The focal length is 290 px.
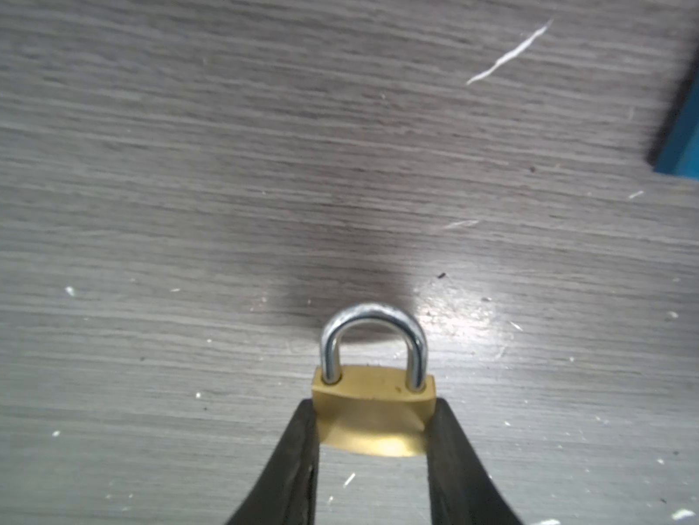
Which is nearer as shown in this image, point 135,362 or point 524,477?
point 135,362

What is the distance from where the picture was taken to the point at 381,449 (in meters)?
0.088

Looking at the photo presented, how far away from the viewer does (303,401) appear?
9.2cm

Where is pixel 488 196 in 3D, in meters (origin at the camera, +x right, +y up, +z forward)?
(0.045, 0.020, 0.092)

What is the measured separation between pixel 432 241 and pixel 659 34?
0.267 feet

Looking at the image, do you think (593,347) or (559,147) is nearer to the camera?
(559,147)

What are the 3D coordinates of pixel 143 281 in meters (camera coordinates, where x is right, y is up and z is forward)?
(-0.072, -0.006, 0.109)

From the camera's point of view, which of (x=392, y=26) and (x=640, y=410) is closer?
(x=392, y=26)

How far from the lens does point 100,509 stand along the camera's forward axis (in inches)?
6.34

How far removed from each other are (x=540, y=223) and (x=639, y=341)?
69 mm

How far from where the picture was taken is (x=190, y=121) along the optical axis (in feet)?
0.289

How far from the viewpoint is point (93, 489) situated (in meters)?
0.155

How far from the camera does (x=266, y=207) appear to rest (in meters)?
0.097

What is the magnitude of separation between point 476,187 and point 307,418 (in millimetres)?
83

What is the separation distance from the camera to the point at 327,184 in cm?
9.3

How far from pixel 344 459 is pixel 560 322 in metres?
0.111

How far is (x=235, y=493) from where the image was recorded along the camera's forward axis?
15.4 cm

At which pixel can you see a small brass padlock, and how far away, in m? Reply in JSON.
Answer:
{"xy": [371, 386], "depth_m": 0.085}
